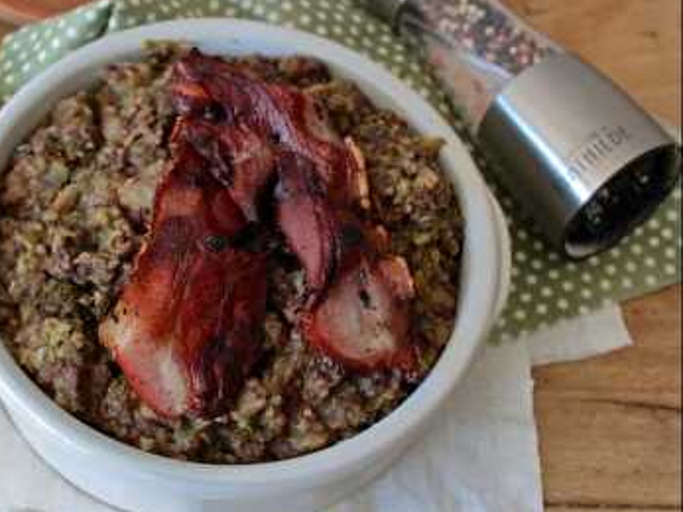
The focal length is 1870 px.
**Work out which of the surface at (670, 231) and the crispy bacon strip located at (308, 205) is closer to the camera.**
crispy bacon strip located at (308, 205)

**Which one's nearer, the surface at (496, 152) or the white ceramic bowl?**
white ceramic bowl

**Along the viewing direction, how far away is the surface at (286, 62) in meters?**
0.716

